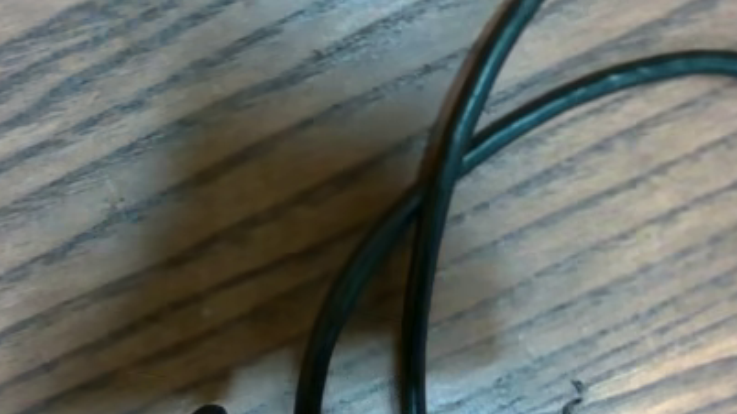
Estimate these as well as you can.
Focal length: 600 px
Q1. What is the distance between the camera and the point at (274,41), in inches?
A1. Depth: 4.0 inches.

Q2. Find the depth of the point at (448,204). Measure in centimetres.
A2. It's 10.4 centimetres away.

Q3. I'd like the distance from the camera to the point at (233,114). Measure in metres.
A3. The point at (233,114) sits about 0.101 metres away.

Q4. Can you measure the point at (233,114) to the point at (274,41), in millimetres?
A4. It's about 14 millimetres.

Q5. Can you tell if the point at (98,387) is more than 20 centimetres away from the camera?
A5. no

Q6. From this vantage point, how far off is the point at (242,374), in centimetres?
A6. 10.7 centimetres from the camera.

